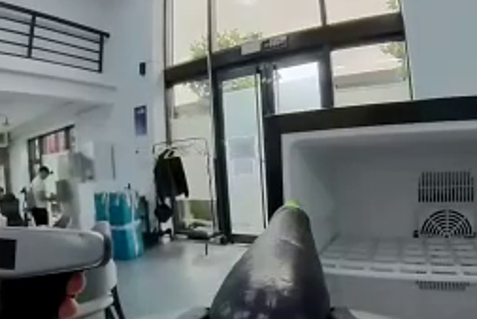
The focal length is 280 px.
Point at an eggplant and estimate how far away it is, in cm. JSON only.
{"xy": [272, 306], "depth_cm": 8.3}
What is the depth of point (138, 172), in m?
4.102
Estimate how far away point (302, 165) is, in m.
0.324
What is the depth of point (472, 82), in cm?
232.9
